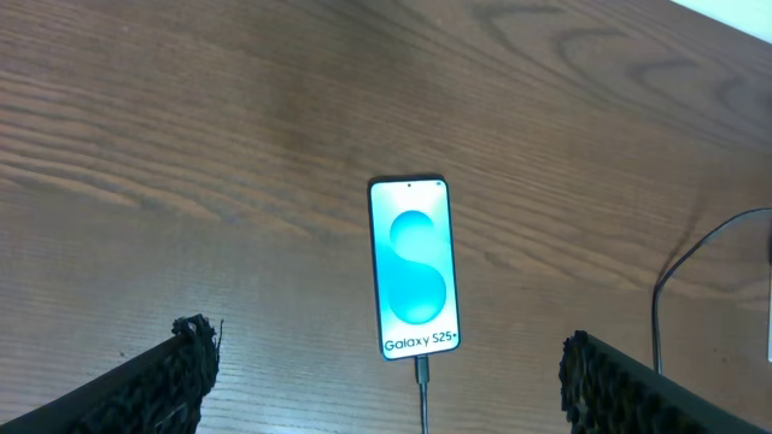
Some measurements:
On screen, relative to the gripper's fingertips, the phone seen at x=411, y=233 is higher.
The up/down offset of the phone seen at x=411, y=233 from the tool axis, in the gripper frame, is 3.8 inches down.
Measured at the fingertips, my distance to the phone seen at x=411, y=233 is 10.3 inches.
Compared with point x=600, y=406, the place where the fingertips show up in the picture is higher.
